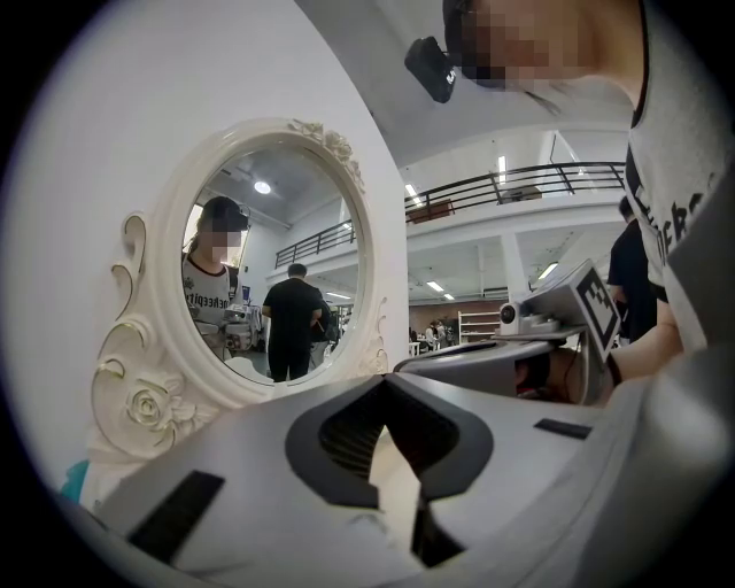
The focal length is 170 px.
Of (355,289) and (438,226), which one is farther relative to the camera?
(438,226)

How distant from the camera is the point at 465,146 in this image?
2580mm

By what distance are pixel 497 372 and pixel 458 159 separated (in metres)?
4.227

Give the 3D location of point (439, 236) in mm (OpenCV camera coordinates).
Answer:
(1083, -953, 2813)

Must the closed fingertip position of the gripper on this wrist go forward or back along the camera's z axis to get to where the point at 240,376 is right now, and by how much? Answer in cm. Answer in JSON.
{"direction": "forward", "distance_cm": 11.5}

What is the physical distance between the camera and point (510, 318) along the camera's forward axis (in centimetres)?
13.4

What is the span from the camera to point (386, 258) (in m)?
0.647

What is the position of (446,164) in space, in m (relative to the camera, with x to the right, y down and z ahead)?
(1.459, -2.652, 3.007)

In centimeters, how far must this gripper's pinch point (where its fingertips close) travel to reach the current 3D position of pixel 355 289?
43.0

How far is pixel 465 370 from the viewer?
8.7 centimetres

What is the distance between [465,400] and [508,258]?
281.2cm

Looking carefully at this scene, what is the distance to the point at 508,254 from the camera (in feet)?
6.964

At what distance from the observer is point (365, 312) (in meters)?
0.500

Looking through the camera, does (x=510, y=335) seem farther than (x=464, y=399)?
Yes

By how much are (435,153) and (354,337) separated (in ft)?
12.887

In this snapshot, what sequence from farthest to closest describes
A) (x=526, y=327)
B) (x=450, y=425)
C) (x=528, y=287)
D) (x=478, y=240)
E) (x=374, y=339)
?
1. (x=478, y=240)
2. (x=528, y=287)
3. (x=374, y=339)
4. (x=526, y=327)
5. (x=450, y=425)

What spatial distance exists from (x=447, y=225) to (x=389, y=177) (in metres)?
2.222

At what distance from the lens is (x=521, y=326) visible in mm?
119

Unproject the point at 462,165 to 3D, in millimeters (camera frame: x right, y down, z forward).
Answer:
(1798, -2632, 2943)

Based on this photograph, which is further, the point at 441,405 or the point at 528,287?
the point at 528,287

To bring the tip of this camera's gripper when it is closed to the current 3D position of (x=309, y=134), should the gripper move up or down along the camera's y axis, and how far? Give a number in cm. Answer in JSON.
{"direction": "up", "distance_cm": 44.3}

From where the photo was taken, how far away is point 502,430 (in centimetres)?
4.1

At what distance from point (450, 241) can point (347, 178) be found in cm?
262.6

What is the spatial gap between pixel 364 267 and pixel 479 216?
108.27 inches

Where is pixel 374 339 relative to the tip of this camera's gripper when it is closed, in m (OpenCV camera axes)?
(-0.012, 0.094, 0.408)

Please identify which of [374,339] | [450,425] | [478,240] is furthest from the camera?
[478,240]

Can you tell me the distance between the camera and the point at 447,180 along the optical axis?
3288mm
